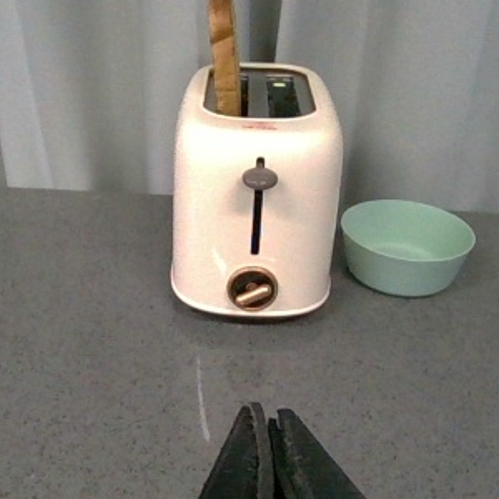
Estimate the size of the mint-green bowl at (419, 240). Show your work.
Actual span ≈ 11.3 cm
Edge pixels: (345, 248), (471, 248)
Apparent span = 471 - 345 = 126 px
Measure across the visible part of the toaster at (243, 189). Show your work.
Actual span ≈ 12.2 cm
Edge pixels: (175, 187), (338, 194)
Apparent span = √((338 - 175)² + (194 - 187)²) = 163 px
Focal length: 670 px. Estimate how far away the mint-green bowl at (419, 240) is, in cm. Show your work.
Distance = focal length · actual span / apparent span = 670 · 11.3 / 126 = 60.1 cm
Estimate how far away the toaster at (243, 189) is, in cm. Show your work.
Distance = focal length · actual span / apparent span = 670 · 12.2 / 163 = 50.1 cm
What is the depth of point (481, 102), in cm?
68.6
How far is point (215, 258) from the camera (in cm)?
51.3
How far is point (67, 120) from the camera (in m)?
0.732
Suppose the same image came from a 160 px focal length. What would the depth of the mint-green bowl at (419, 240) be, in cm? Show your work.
Distance = focal length · actual span / apparent span = 160 · 11.3 / 126 = 14.3 cm
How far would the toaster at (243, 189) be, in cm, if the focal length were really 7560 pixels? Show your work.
Distance = focal length · actual span / apparent span = 7560 · 12.2 / 163 = 565.8 cm
